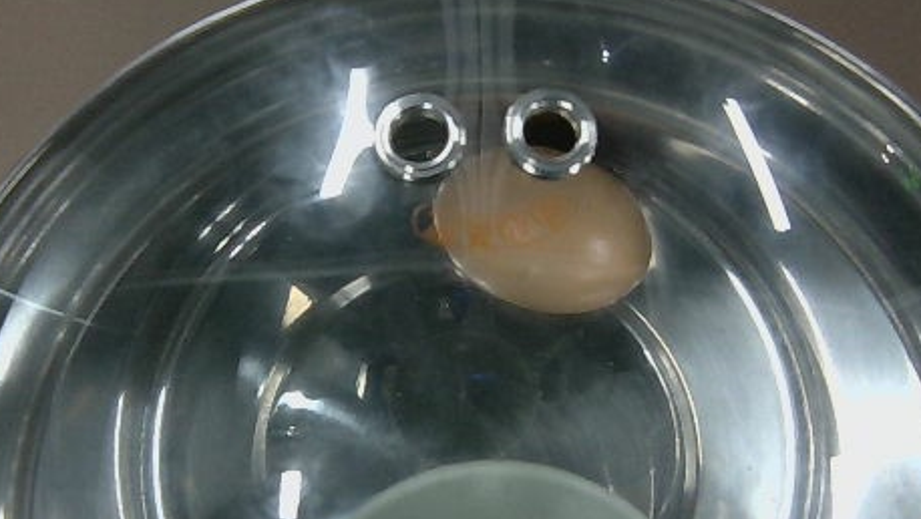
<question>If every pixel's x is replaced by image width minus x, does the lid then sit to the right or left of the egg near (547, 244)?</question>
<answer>right</answer>
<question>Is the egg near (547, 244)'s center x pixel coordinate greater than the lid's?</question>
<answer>yes</answer>
